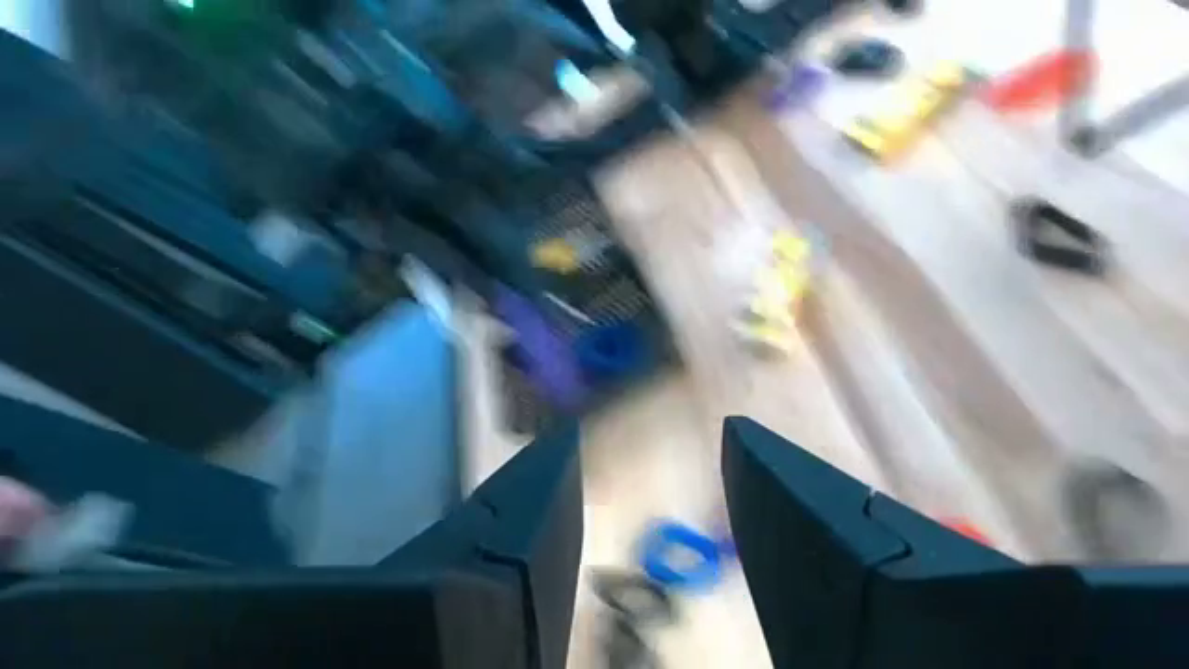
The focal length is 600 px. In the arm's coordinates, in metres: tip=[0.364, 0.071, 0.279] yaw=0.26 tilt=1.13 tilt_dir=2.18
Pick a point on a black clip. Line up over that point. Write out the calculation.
Black clip: pixel (1080, 257)
Spot straight below the gripper: (967, 664)
Offset right in the picture ≈ 0.129 m
Offset up in the picture ≈ 0.200 m
Picture right, in the arm's axes = (cos(yaw), sin(yaw)) = (cos(0.26), sin(0.26)) = (0.966, 0.257)
Picture up, in the arm's axes = (-sin(yaw), cos(yaw)) = (-0.257, 0.966)
Move = offset right × picture right + offset up × picture up = 0.129 × (0.966, 0.257) + 0.200 × (-0.257, 0.966) = (0.073, 0.226) m
Goal = tip + move = (0.364, 0.071) + (0.073, 0.226) = (0.437, 0.297) m
Length of the move = √(0.073² + 0.226²) = 0.237 m
Lined up before moving (within 0.02 m)? 0.237 ≥ 0.02, so no
